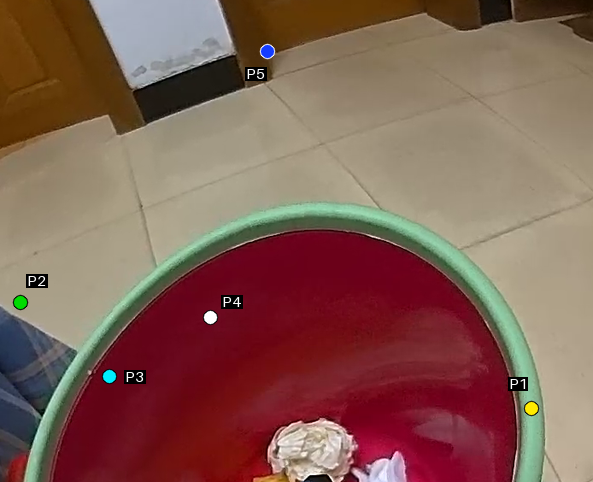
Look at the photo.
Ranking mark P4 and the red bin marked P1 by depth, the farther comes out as mark P4.
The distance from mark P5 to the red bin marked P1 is 1878 mm.
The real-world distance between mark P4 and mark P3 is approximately 72 mm.
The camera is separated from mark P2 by 1107 mm.
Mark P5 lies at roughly 1894 mm from the camera.
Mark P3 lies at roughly 279 mm from the camera.
